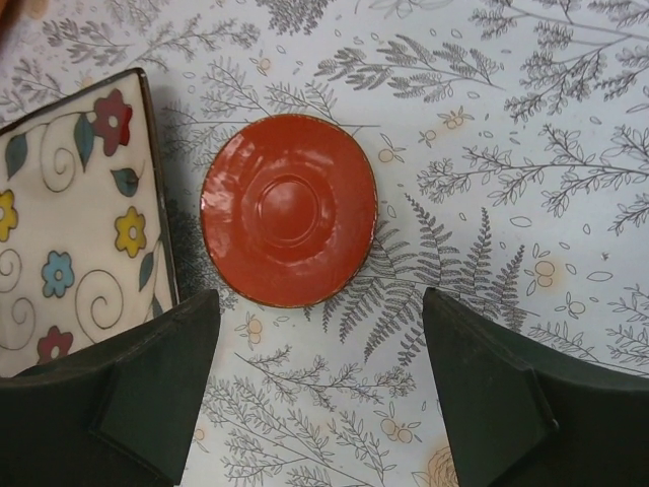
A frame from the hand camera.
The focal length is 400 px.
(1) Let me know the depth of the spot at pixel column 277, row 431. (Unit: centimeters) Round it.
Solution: The spot at pixel column 277, row 431 sits about 26 cm away.
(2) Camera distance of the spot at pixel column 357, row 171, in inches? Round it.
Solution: It's roughly 9 in from the lens.
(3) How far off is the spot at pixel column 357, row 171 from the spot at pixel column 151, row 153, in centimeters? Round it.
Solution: It's about 14 cm.
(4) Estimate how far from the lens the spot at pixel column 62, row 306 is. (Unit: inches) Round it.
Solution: The camera is 12 in from the spot at pixel column 62, row 306.
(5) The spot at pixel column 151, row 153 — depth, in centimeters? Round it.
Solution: Somewhere near 26 cm.
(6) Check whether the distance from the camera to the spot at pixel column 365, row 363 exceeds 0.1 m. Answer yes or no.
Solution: Yes.
